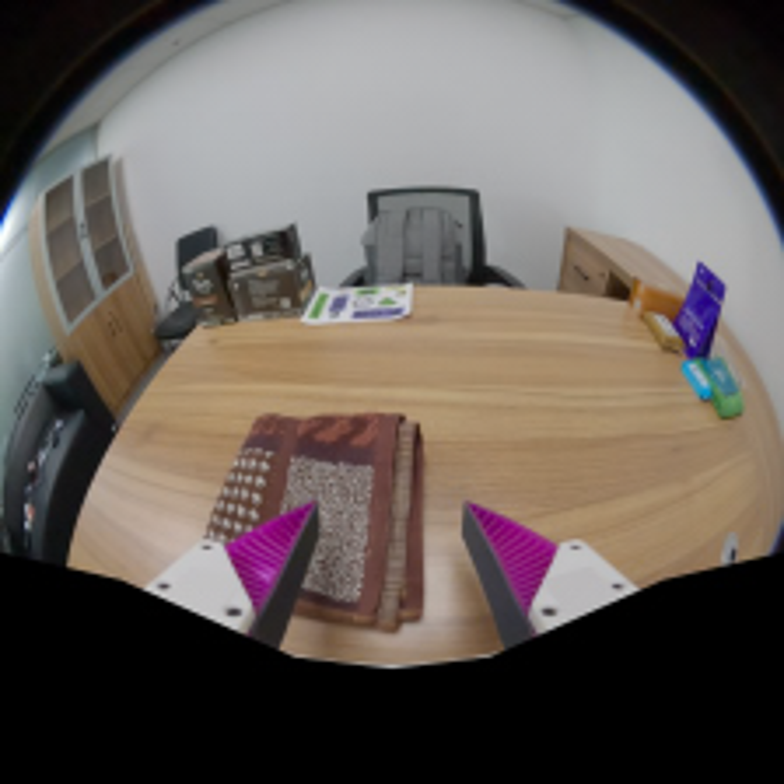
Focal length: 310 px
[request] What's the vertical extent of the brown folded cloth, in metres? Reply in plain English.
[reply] It's 0.055 metres tall.
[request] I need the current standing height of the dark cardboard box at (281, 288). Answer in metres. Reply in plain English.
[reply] It stands 0.096 metres high.
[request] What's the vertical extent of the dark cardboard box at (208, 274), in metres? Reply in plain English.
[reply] Its top is 0.143 metres up.
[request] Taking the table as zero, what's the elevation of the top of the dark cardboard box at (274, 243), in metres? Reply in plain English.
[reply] Its top is 0.163 metres up.
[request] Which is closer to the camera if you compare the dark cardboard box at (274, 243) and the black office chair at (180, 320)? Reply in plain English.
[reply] The dark cardboard box, I think.
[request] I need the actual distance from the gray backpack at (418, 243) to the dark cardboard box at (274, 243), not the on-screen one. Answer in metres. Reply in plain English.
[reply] Roughly 0.554 metres in a straight line.
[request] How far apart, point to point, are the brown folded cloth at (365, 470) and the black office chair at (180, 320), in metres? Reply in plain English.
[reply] roughly 1.776 metres
